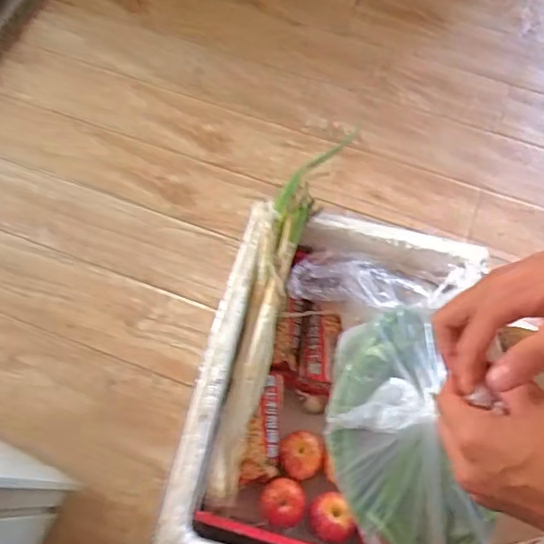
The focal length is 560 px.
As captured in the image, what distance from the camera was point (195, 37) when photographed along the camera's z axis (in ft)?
4.347

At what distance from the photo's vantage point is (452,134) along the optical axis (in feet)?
3.925

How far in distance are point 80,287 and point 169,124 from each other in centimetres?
40.9

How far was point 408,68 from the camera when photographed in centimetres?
128.5

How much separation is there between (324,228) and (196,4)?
80.7 centimetres

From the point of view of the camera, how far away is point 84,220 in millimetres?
1114

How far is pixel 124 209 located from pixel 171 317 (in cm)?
25.0

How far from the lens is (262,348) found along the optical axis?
30.86 inches

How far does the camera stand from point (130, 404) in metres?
0.976

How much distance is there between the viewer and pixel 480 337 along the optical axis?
1.157 ft

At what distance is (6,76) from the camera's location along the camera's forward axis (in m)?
1.285

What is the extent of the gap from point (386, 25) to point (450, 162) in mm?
412

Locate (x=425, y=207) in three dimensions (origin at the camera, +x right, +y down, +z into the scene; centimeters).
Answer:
(31.2, -13.1, 114.5)

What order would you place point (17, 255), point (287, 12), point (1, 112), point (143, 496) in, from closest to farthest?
point (143, 496)
point (17, 255)
point (1, 112)
point (287, 12)

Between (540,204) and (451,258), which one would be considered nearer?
(451,258)

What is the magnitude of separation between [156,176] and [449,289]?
664 millimetres

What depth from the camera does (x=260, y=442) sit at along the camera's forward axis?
2.623 feet

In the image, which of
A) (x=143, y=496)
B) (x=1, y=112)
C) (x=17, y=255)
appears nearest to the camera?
(x=143, y=496)

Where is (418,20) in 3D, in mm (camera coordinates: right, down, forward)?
(349, -601, 1344)

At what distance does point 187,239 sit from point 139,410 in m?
0.335

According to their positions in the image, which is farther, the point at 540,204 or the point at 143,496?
the point at 540,204

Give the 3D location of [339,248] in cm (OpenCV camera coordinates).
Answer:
(10.2, -3.6, 85.6)
